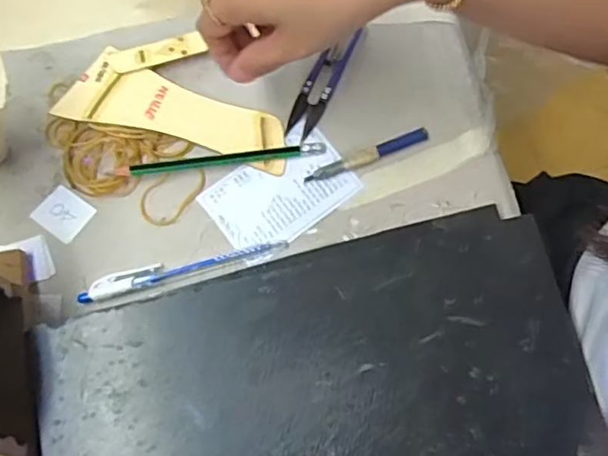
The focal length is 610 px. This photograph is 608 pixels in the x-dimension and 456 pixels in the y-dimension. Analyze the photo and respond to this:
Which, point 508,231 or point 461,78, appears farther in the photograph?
point 461,78

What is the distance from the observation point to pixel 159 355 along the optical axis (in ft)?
1.14

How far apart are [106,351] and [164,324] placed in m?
0.04

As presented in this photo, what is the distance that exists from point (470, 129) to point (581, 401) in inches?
7.41

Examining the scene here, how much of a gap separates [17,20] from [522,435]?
445 millimetres

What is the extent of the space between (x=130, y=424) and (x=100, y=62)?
0.25 metres

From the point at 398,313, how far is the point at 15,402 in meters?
0.23

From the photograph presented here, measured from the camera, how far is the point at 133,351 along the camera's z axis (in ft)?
1.14

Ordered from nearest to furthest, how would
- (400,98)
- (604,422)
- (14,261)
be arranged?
(604,422), (14,261), (400,98)

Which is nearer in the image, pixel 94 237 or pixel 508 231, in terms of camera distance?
pixel 508 231

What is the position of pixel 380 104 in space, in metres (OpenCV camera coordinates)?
(0.053, -0.087, 0.431)

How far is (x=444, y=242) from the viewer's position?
364 millimetres

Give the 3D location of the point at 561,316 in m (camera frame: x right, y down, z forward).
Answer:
(0.146, 0.050, 0.353)

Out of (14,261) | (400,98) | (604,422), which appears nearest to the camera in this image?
(604,422)

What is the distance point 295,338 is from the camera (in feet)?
1.15

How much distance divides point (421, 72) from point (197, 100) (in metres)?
0.16

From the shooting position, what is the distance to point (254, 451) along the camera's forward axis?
33.5 centimetres

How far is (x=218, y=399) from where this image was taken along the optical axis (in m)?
0.34

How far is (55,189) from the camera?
41.7 centimetres

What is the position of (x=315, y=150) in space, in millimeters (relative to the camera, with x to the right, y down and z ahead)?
(8, -53, 422)

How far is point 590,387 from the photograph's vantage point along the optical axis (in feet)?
1.13

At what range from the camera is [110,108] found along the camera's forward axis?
422 mm

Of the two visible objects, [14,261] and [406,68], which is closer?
[14,261]
